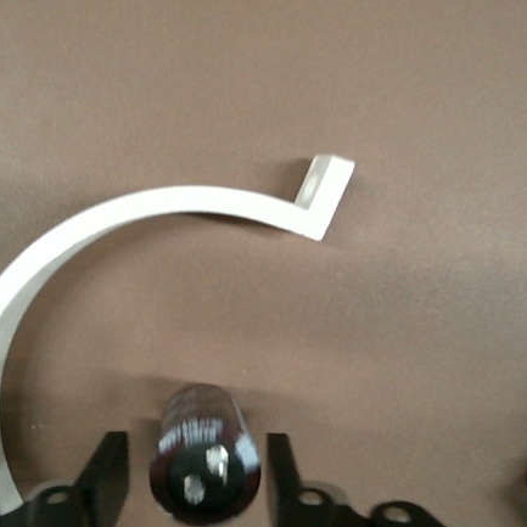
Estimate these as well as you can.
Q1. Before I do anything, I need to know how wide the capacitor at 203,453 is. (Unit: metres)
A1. Approximately 0.028 m

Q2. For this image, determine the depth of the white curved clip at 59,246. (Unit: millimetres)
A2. Approximately 134 mm

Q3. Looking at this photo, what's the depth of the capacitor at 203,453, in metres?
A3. Approximately 0.124 m

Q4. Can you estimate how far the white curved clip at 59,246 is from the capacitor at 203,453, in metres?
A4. Approximately 0.070 m

